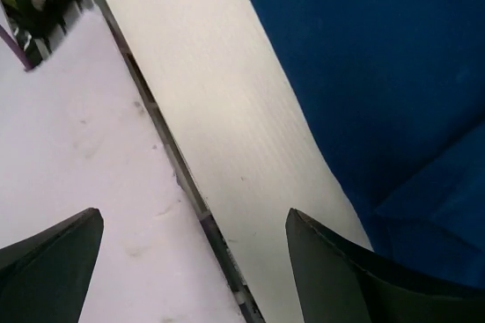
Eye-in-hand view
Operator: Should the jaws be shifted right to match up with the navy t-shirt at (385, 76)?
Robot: Yep.
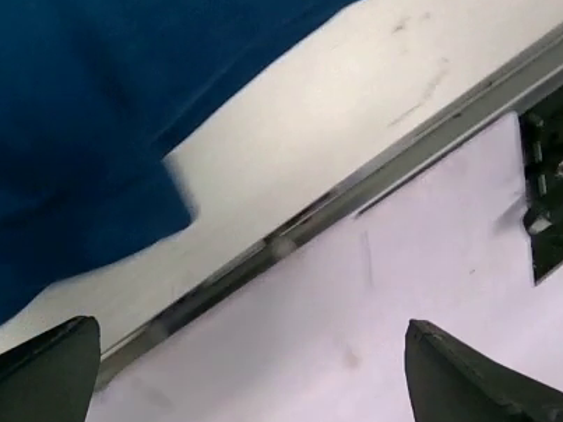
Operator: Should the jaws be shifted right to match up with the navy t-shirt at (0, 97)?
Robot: Nope.
